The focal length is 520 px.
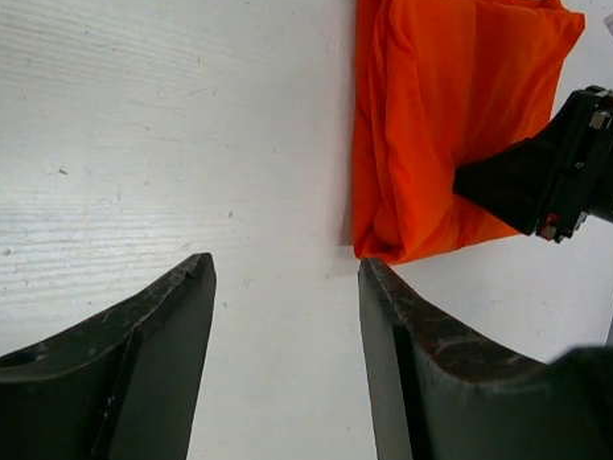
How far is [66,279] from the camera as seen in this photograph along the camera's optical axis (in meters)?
0.250

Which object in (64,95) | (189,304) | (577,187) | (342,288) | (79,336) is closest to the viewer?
(79,336)

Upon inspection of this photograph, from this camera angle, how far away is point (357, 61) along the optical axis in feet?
1.074

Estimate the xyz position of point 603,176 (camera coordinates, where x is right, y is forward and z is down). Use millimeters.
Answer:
(182, 316, -33)

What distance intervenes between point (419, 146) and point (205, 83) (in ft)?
0.488

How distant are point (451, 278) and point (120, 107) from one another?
1.057 ft

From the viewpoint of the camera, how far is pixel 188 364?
12.2cm

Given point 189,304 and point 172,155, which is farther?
point 172,155

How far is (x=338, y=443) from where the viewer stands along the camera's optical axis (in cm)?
41.8

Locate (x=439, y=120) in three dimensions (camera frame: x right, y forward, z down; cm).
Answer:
(9.3, 36.2, -7.7)

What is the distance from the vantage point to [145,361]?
0.090 metres

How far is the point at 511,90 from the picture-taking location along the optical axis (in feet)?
1.309

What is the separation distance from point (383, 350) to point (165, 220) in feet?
0.644

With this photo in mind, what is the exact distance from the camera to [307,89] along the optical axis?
1.024 feet

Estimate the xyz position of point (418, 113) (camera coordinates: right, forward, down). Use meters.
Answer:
(0.072, 0.333, -0.076)

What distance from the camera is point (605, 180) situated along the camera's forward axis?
316mm

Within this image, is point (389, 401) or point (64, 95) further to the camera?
point (64, 95)

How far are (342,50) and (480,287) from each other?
0.281 m

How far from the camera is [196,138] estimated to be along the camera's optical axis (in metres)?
0.275

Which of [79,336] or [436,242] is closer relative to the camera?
[79,336]

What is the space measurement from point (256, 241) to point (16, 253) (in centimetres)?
13.2

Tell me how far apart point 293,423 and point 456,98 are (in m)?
0.261

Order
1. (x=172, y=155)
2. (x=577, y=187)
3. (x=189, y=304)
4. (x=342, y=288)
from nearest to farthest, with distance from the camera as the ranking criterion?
(x=189, y=304) < (x=172, y=155) < (x=577, y=187) < (x=342, y=288)
